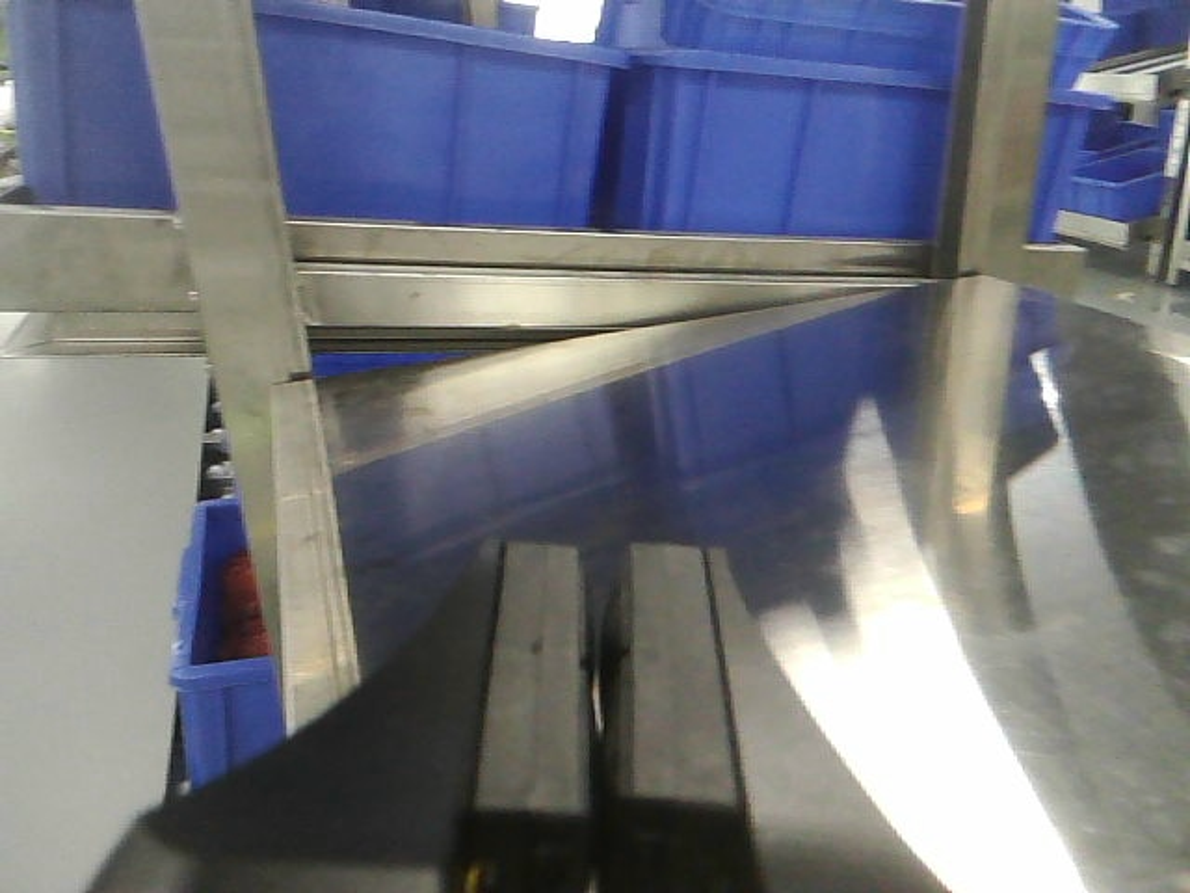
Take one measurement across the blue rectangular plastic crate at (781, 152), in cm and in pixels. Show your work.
Real span ≈ 14.2 cm
Edge pixels: (778, 233), (786, 60)
Apparent span = √((786 - 778)² + (233 - 60)²) = 173 px
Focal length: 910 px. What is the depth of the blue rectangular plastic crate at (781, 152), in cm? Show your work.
Distance = focal length · real span / apparent span = 910 · 14.2 / 173 = 74.7 cm
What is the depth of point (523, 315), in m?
0.680
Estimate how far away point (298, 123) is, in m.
0.687
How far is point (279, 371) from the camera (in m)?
0.611
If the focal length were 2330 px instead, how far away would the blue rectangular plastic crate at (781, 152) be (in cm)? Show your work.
Distance = focal length · real span / apparent span = 2330 · 14.2 / 173 = 191.2 cm
